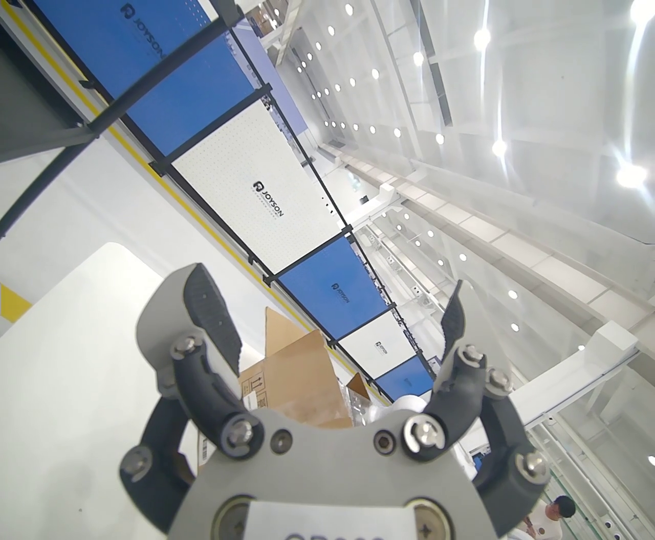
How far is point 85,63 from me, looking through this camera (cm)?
Depth: 157.0 cm.
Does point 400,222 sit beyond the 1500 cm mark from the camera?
No.
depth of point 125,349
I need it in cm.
Roughly 39.0 cm from the viewpoint.
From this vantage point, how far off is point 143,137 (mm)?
Maybe 1908 mm.
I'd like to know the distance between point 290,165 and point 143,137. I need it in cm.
It's about 122.0 cm.
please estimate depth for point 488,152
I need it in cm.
It's roughly 764.7 cm from the lens.
